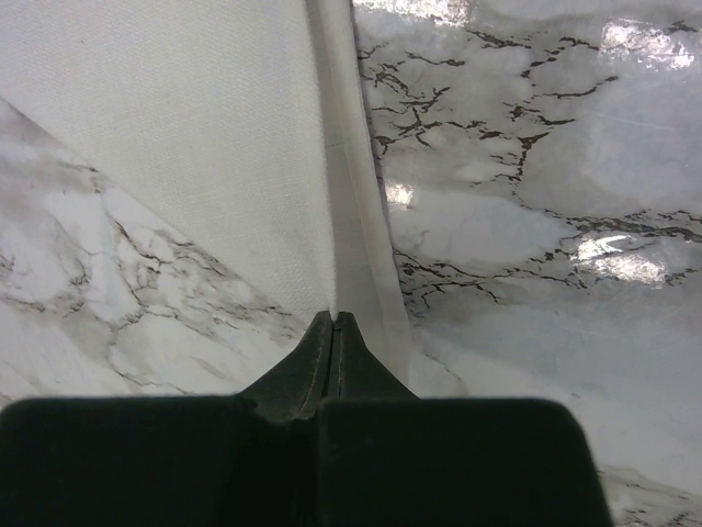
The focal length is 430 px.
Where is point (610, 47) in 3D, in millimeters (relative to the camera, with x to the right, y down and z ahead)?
(63, -53, 104)

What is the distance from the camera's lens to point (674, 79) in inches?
4.02

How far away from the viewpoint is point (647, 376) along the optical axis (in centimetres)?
13.5

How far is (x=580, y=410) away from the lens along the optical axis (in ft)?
0.49

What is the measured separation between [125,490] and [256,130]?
0.13 metres

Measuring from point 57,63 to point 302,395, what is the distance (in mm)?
166

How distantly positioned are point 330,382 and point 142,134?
129 millimetres

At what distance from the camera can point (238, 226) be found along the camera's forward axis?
0.539ft

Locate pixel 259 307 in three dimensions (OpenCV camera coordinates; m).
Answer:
(-0.040, 0.018, 0.181)

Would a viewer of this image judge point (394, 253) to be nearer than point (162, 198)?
Yes

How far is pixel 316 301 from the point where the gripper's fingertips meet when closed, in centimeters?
1.9

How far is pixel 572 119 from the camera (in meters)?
0.11

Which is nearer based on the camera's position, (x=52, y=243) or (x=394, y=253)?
(x=394, y=253)

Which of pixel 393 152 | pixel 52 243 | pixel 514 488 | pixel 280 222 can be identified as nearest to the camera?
pixel 514 488

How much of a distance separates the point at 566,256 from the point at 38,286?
259 mm

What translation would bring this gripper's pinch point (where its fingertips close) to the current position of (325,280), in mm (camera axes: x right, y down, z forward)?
(-5, -14, 10)

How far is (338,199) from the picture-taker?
14.5 centimetres

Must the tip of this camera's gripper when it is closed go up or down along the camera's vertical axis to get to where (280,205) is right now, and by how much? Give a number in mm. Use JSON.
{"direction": "up", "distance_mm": 41}

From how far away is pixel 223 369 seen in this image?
20.7 cm

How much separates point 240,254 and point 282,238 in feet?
0.07

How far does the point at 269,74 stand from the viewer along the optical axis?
0.14 metres

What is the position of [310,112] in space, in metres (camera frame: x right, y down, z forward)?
(-0.014, -0.048, 0.135)

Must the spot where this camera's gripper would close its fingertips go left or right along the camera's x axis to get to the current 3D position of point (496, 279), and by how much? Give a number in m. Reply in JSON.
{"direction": "right", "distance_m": 0.052}

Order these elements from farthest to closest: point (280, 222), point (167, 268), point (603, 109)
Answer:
point (167, 268) → point (280, 222) → point (603, 109)

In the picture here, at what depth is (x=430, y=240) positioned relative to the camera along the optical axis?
0.14m

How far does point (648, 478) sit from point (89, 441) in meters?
0.18

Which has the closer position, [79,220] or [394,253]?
[394,253]
